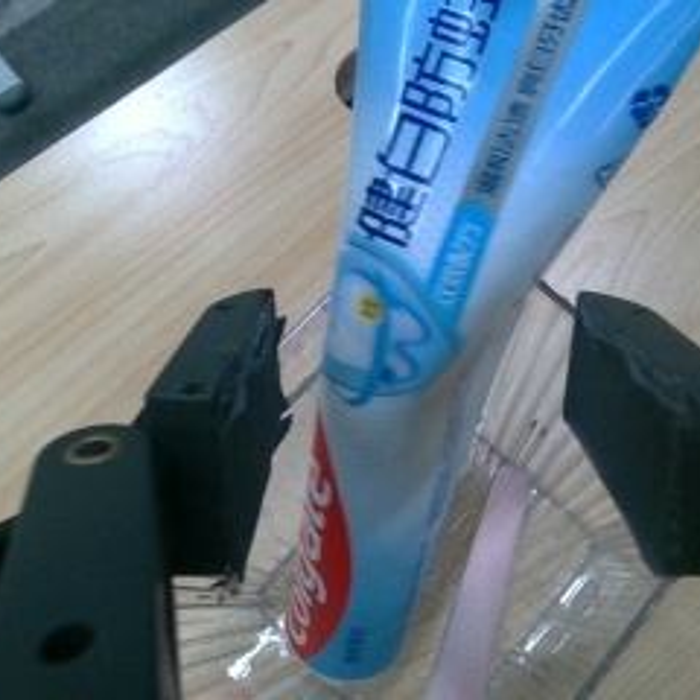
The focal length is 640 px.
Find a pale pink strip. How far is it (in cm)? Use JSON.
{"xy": [482, 584], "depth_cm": 17.1}
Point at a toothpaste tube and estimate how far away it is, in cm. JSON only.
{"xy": [424, 363], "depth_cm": 11.1}
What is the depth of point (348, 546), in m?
0.140
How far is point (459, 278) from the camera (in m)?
0.104
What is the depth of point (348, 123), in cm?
29.4
